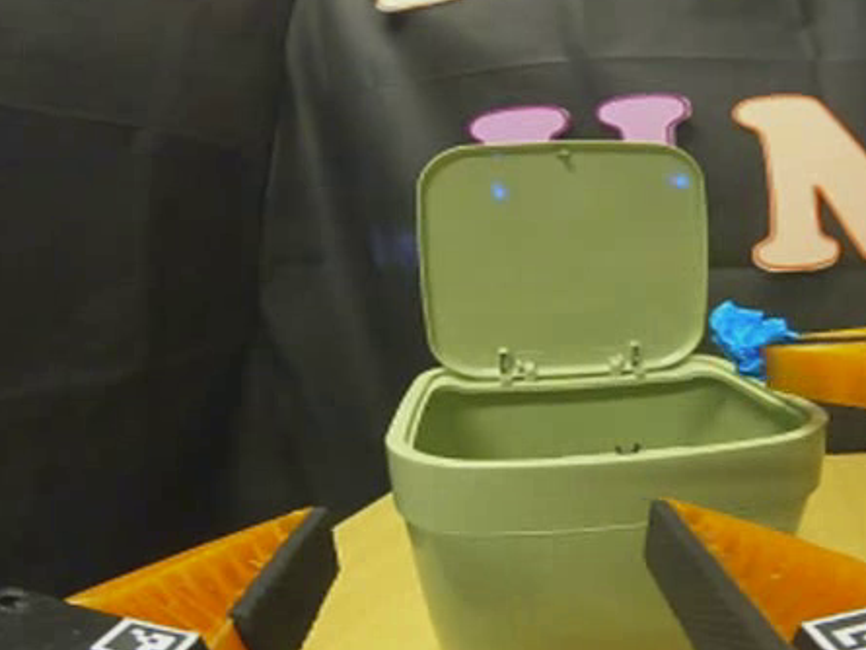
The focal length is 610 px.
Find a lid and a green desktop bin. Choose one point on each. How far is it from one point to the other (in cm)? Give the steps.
Lid: at (563, 220), depth ≈ 40.4 cm
Green desktop bin: at (573, 419), depth ≈ 43.7 cm
Gap across the image ≈ 16.2 cm
Depth gap = 43.7 - 40.4 = 3.3 cm
Total distance = √(gap across the image² + depth gap²) = √(16.2² + 3.3²) = 16.5 cm
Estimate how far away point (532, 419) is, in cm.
43.8
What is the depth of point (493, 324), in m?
0.417
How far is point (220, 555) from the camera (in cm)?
11.2
